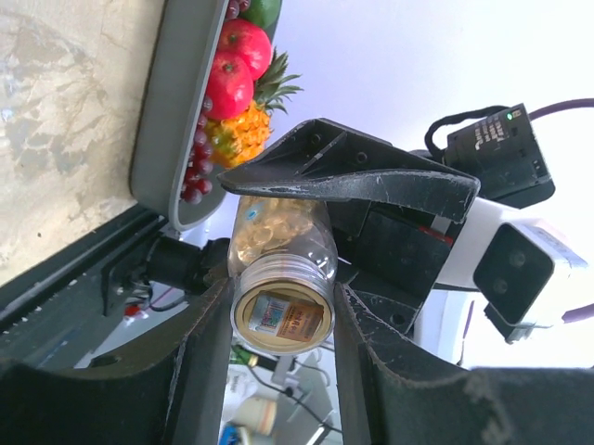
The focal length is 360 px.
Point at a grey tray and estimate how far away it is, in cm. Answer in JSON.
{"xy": [192, 22], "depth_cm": 33.1}
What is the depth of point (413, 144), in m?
0.679
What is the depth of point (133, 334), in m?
0.528
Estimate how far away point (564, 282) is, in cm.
16.5
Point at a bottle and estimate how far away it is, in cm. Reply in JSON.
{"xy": [283, 255], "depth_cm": 14.0}
